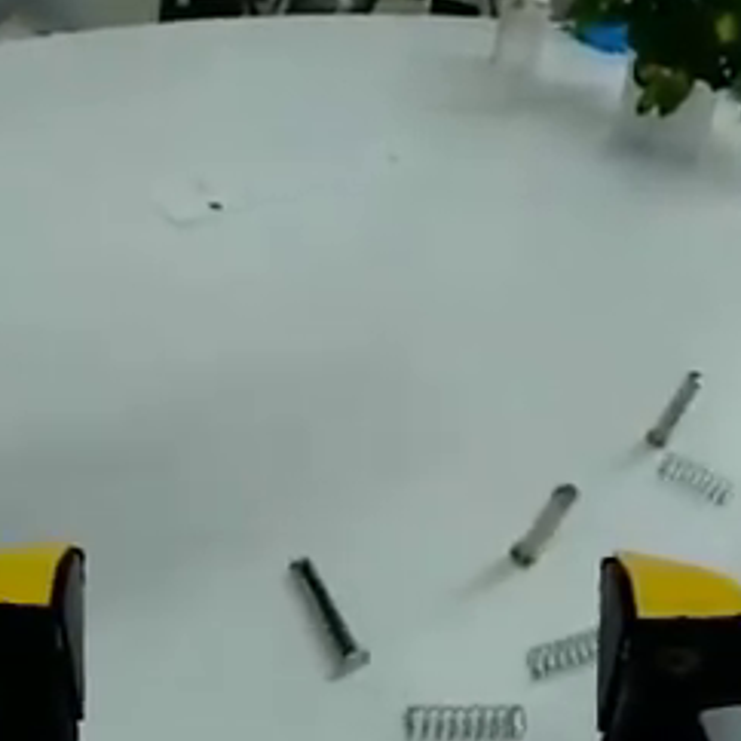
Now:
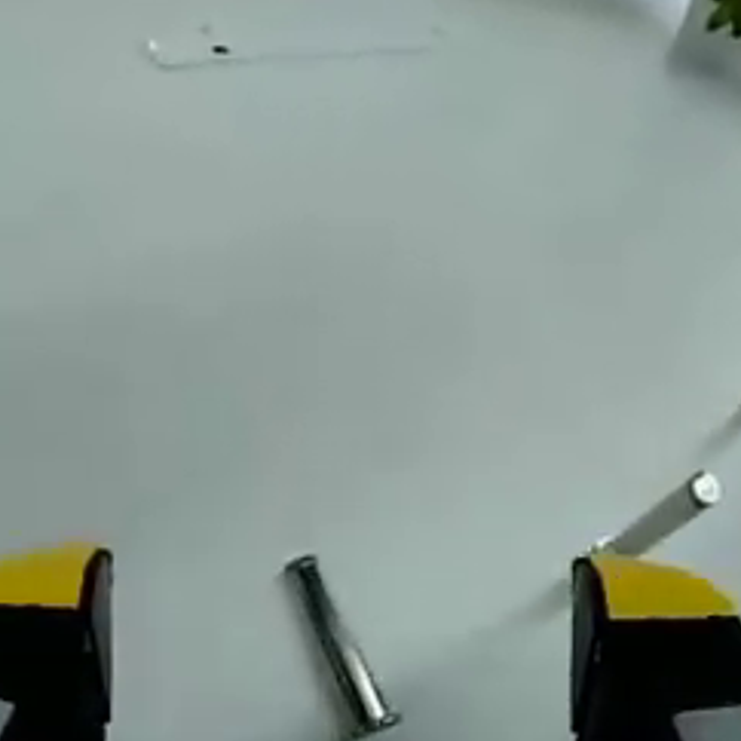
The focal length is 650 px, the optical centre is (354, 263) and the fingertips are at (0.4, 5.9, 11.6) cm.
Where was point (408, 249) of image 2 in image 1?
[374, 349]
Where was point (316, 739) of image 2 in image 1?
[320, 675]
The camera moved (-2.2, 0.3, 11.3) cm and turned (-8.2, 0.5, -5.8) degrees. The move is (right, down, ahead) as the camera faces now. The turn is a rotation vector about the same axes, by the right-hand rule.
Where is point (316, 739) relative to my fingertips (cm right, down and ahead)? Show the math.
Match in image 1: (320, 675)
Lens distortion: too large to triangulate
Estimated depth ≈ 14.9 cm
Right of the camera ≈ -1.1 cm
Down from the camera ≈ 13.6 cm
From the fingertips = (right, down, depth) − fingertips = (-1.1, 13.6, 14.9) − (0.4, 5.9, 11.6) = (-1.5, 7.7, 3.3) cm
Between the fingers? no
